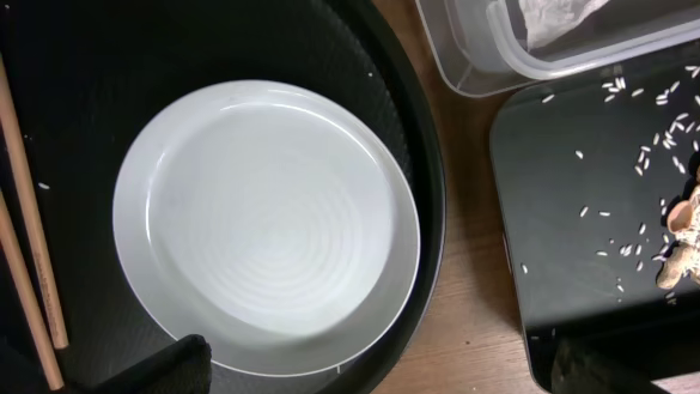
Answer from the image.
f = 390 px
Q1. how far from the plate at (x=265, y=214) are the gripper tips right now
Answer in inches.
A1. 6.9

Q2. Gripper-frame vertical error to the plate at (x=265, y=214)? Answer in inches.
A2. down: 1.3

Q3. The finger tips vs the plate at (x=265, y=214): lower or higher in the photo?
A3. lower

